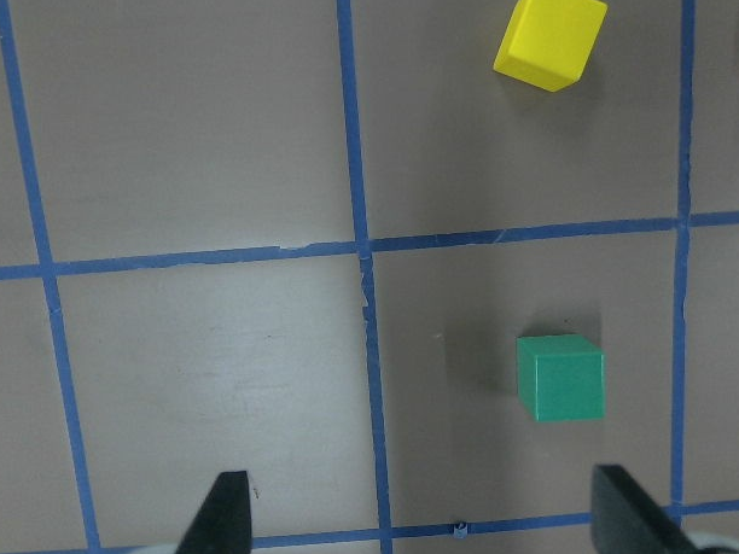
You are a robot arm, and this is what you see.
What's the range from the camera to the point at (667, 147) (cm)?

41.1 cm

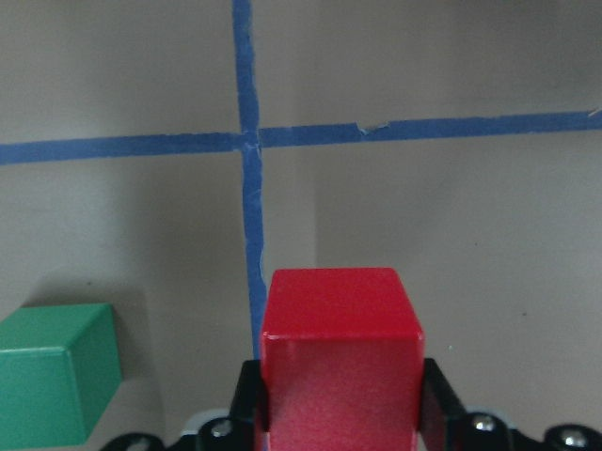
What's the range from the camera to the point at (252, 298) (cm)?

23.9 cm

